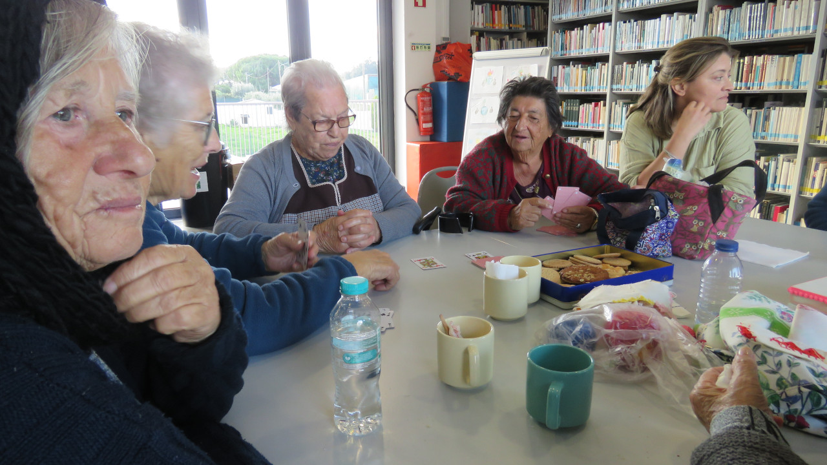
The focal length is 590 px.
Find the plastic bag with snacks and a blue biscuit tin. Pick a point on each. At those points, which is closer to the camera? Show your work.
Plastic bag with snacks: pixel (634, 347), depth: about 83.6 cm
Blue biscuit tin: pixel (581, 290), depth: about 105.4 cm
Compare the depths: 83.6 < 105.4
Closer to the camera: plastic bag with snacks
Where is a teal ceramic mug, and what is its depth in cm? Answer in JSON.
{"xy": [559, 385], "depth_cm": 70.7}
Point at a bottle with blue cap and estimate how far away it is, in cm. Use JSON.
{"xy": [356, 359], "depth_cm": 74.9}
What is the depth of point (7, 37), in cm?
52.3
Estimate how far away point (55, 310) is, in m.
0.56
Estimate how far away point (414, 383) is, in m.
0.83
